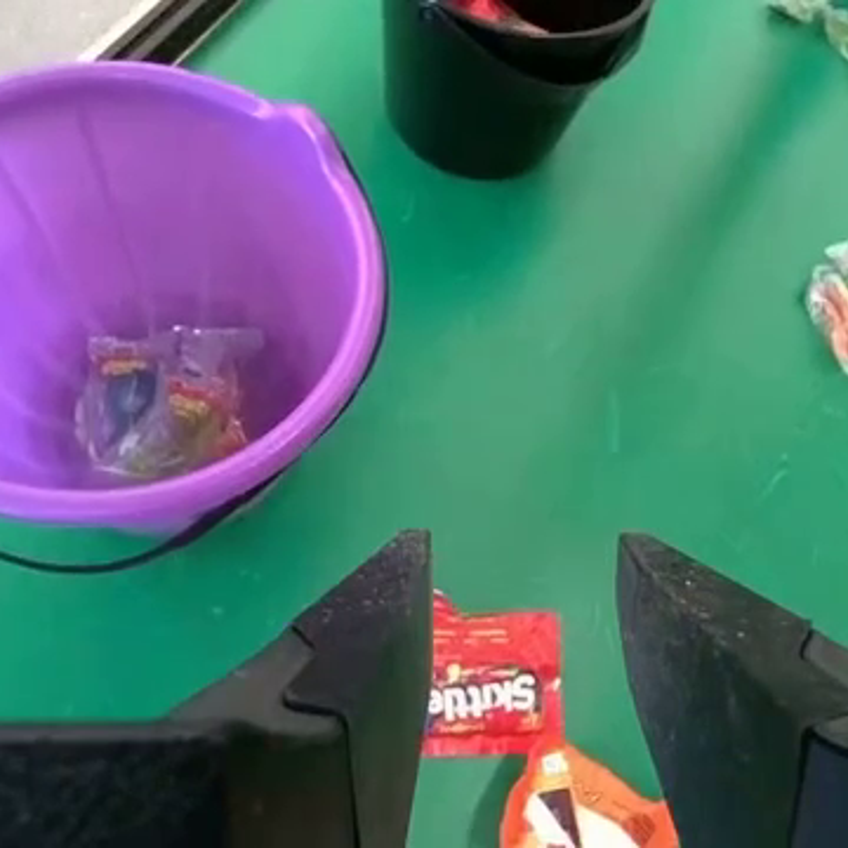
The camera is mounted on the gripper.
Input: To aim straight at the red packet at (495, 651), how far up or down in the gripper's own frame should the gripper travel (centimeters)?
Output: down: 14.8 cm
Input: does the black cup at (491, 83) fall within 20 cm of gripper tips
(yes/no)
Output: no
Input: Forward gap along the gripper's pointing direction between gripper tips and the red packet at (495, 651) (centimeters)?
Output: approximately 18.3 cm
